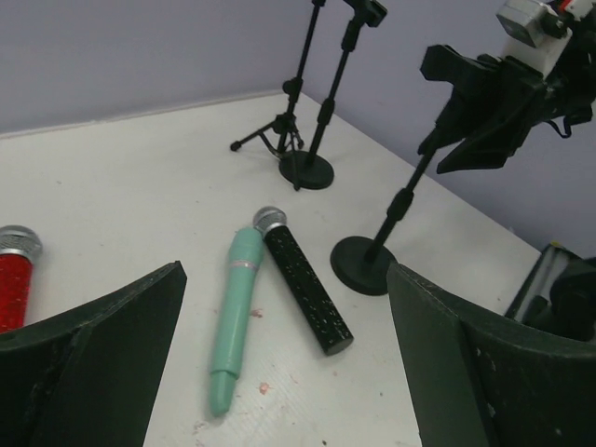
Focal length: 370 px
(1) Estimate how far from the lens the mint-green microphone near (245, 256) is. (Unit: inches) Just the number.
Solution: 18.1
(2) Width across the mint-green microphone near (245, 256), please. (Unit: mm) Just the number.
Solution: 31
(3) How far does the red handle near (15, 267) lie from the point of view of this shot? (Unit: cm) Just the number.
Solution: 36.7
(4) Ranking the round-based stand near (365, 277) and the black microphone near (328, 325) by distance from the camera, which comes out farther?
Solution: round-based stand
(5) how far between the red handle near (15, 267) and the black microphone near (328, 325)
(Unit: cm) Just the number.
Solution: 33.7
